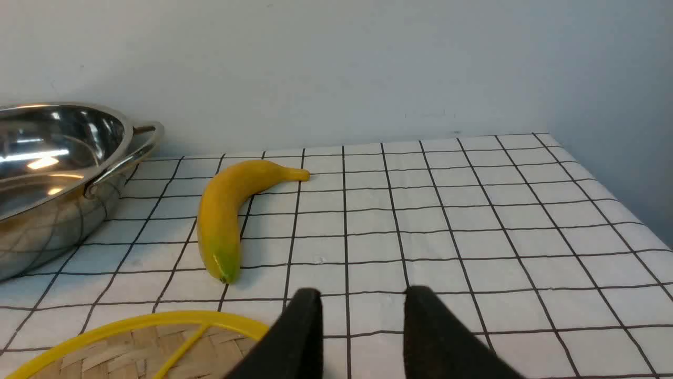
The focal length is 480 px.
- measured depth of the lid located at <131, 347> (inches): 12
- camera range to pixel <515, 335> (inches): 12
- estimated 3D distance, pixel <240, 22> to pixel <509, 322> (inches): 15
